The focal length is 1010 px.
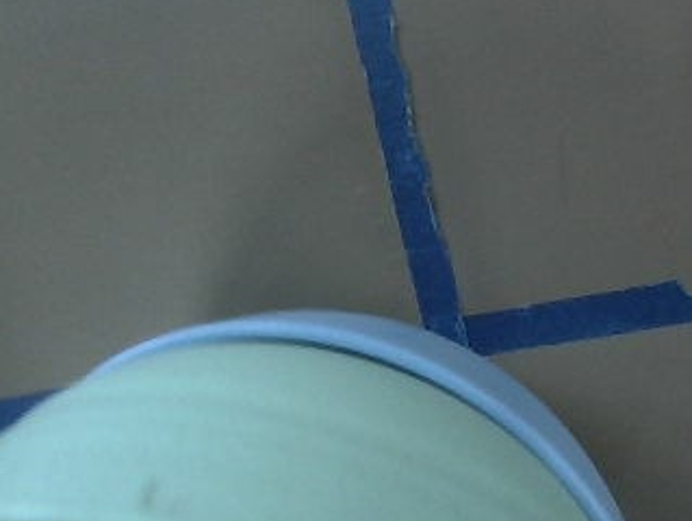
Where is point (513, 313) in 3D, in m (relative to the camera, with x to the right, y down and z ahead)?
(0.038, 0.012, 0.225)

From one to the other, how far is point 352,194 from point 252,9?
0.153ft

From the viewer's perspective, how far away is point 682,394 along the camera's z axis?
0.703ft

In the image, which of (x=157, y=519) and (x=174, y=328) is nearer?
(x=157, y=519)

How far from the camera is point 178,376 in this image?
16.8cm

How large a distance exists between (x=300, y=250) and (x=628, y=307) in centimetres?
7.7

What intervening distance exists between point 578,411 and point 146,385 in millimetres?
102

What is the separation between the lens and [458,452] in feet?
0.528

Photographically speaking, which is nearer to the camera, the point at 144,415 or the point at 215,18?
the point at 144,415

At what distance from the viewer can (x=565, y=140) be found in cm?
21.3

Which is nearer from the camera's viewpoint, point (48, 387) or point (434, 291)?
point (434, 291)

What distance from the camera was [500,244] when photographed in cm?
22.3

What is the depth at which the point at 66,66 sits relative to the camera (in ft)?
0.829

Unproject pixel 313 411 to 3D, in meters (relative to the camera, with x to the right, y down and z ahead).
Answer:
(-0.005, 0.023, 0.157)

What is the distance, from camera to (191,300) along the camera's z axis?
0.832ft

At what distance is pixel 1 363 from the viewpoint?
0.278m

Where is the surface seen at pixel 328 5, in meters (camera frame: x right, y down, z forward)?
(-0.004, -0.056, 0.226)

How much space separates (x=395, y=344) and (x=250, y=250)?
7.3 centimetres

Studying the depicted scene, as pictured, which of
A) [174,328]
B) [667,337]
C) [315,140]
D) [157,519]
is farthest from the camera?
[174,328]

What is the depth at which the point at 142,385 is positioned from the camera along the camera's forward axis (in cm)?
16.9

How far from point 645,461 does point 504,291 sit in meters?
0.050

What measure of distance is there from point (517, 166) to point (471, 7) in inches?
1.38

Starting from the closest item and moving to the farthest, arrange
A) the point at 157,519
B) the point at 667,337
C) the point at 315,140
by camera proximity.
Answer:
the point at 157,519, the point at 667,337, the point at 315,140
